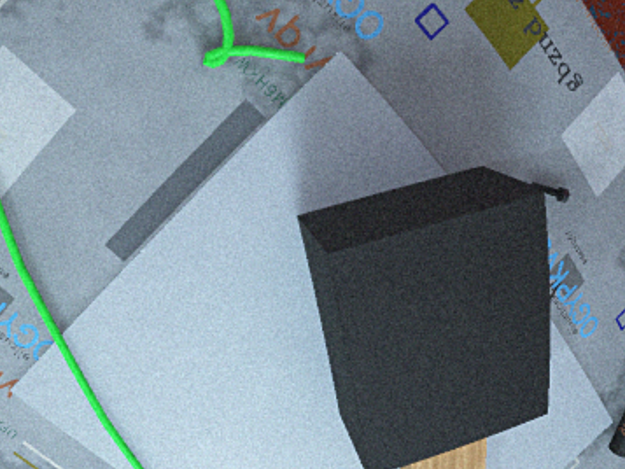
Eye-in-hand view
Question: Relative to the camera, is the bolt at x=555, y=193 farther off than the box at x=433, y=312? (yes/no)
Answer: yes

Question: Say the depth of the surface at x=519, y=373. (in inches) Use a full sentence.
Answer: Along the camera's viewing axis, the surface at x=519, y=373 is 9.8 inches out.

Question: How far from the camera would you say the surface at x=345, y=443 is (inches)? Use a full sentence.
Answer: The image puts the surface at x=345, y=443 at a depth of 12.0 inches.

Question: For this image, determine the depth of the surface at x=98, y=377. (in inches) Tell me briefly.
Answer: The depth of the surface at x=98, y=377 is 10.4 inches.

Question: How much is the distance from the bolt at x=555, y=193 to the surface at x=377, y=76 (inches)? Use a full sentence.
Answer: From the bolt at x=555, y=193 to the surface at x=377, y=76 it is 4.4 inches.

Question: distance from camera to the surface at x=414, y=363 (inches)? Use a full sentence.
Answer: The surface at x=414, y=363 appears at a camera distance of 9.2 inches.

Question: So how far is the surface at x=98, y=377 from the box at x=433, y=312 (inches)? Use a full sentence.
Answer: A straight line from the surface at x=98, y=377 to the box at x=433, y=312 would be 6.3 inches long.

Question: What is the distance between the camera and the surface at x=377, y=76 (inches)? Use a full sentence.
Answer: The estimated depth of the surface at x=377, y=76 from the camera is 10.1 inches.

